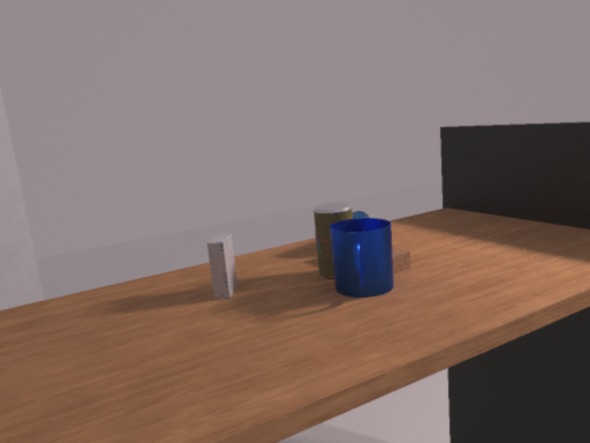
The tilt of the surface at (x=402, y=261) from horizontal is 89°.
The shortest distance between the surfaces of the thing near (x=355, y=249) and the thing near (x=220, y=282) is 17 cm.
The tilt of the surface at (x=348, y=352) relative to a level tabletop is 0°.
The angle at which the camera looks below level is 12°.
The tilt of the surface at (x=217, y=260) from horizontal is 90°.
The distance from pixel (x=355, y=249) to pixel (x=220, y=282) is 23 cm.
